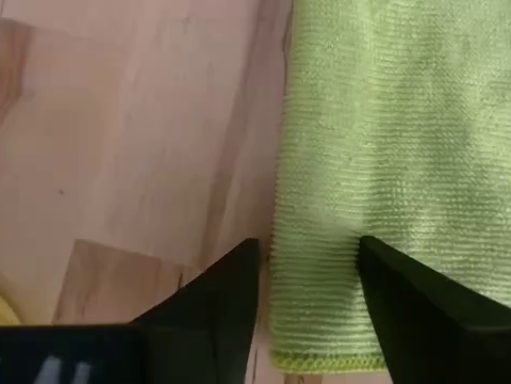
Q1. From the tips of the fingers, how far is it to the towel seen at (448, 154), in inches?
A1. 2.1

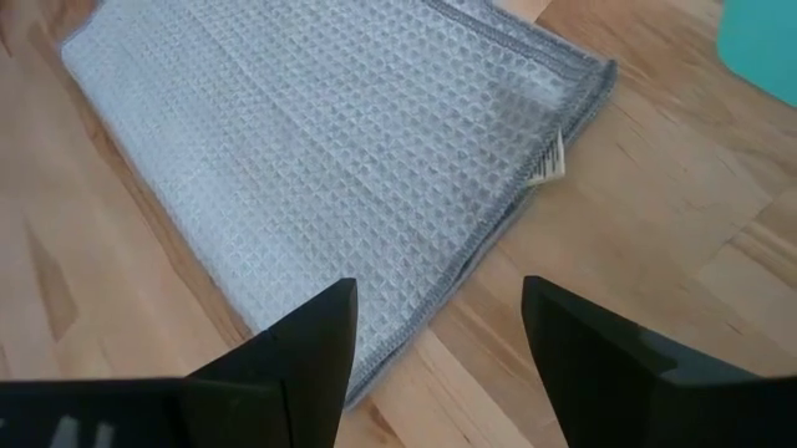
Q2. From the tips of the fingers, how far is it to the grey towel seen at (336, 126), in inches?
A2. 5.4

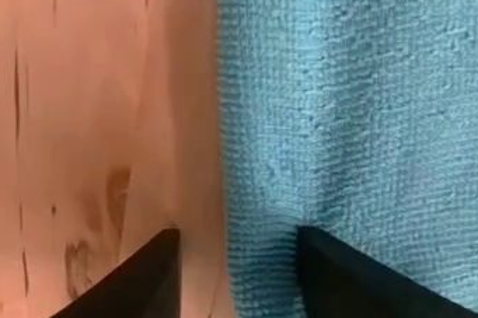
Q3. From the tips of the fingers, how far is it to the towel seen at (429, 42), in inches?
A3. 2.4

